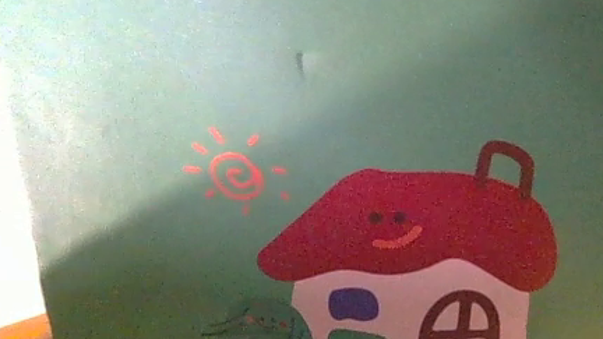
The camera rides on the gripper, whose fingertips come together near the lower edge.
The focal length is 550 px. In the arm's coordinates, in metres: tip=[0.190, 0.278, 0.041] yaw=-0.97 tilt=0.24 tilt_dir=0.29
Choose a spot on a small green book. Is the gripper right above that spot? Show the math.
Small green book: pixel (321, 41)
Where the gripper would land: (358, 331)
Offset right in the image: about -0.005 m
Offset up in the image: about 0.051 m
Image right, in the arm's axes = (cos(yaw), sin(yaw)) = (cos(-0.97), sin(-0.97)) = (0.565, -0.825)
Image up, in the arm's axes = (-sin(yaw), cos(yaw)) = (0.825, 0.565)
Move = offset right * image right + offset up * image up = -0.005 * (0.565, -0.825) + 0.051 * (0.825, 0.565) = (0.039, 0.033) m
Goal = tip + move = (0.190, 0.278) + (0.039, 0.033) = (0.229, 0.311) m
Distance to move = sqrt(0.039^2 + 0.033^2) = 0.051 m
Lined up (within 0.02 m)? 0.051 >= 0.02, so no
